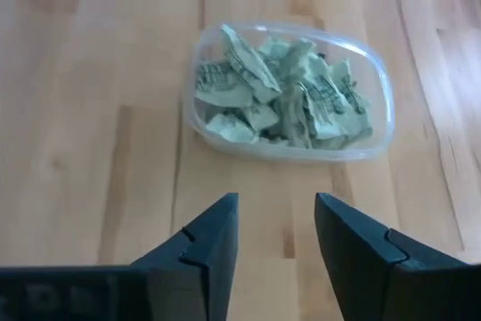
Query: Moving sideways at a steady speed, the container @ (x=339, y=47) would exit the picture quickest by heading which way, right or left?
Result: Right.
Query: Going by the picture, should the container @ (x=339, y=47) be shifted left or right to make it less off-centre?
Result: Left.
